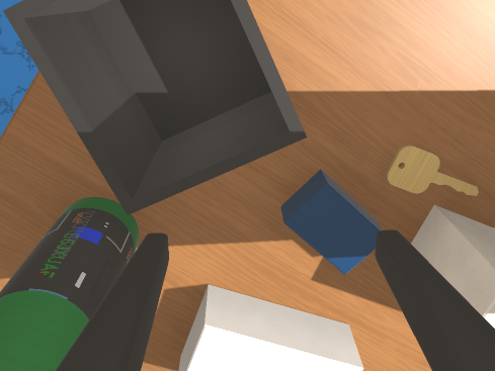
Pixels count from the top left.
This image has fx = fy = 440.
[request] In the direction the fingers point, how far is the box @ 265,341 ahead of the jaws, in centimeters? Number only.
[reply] 8.5
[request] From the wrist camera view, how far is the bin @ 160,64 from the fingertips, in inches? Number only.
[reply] 5.4
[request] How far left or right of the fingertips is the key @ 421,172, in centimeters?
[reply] 10.0 to the right
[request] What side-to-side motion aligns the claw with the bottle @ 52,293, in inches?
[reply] 3.6 to the left
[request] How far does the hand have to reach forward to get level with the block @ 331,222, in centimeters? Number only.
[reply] 9.9
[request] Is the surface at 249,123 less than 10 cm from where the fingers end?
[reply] Yes.
